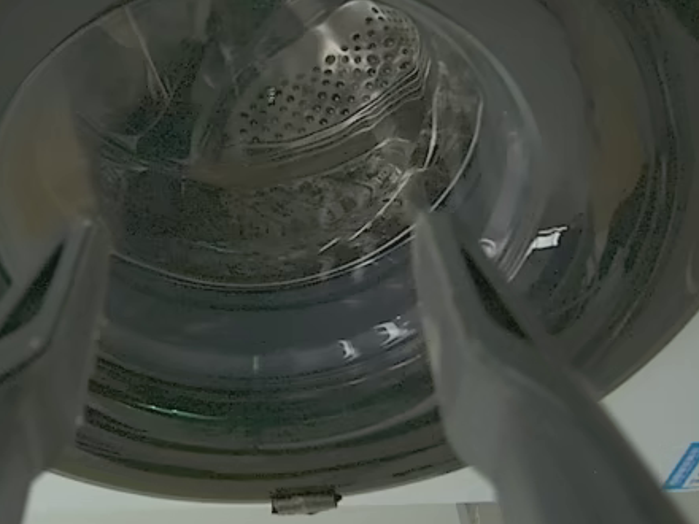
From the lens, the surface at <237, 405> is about 55 cm away.
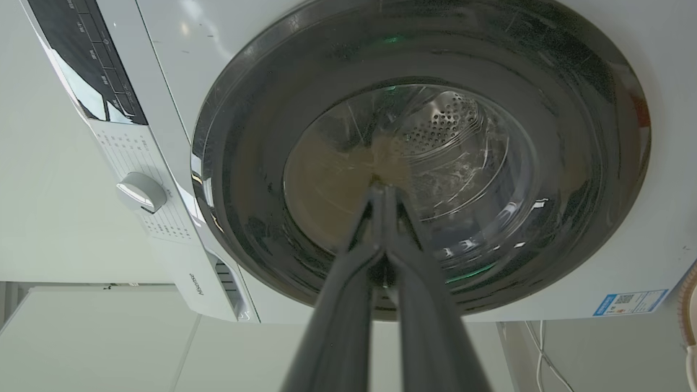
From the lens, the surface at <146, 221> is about 53 cm away.
